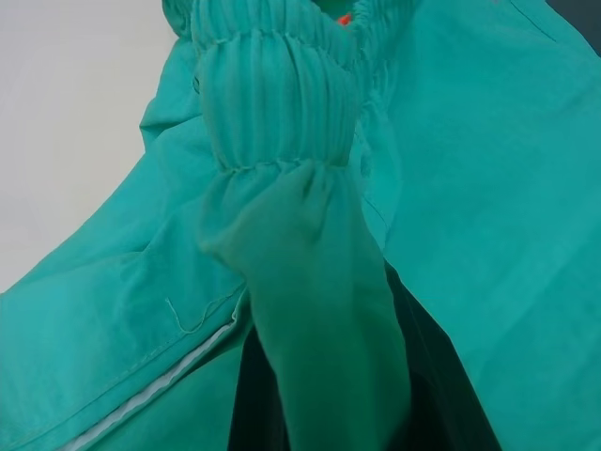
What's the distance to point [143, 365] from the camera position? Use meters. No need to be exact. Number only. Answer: 0.10
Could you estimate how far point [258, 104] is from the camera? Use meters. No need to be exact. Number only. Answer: 0.07
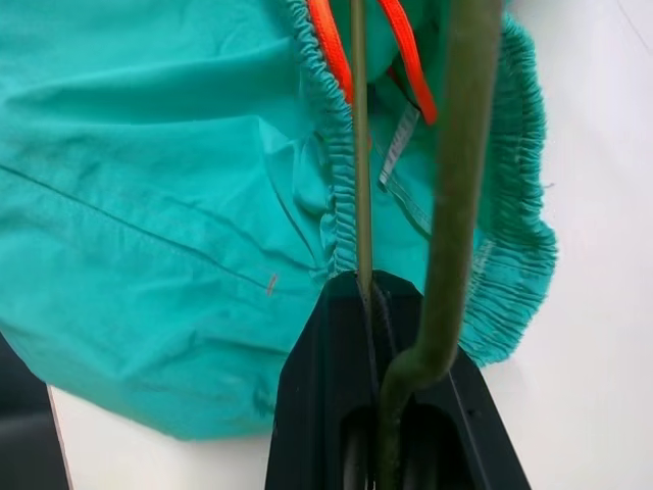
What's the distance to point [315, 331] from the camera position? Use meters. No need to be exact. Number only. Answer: 0.07
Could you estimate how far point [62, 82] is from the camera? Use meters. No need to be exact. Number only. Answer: 0.15
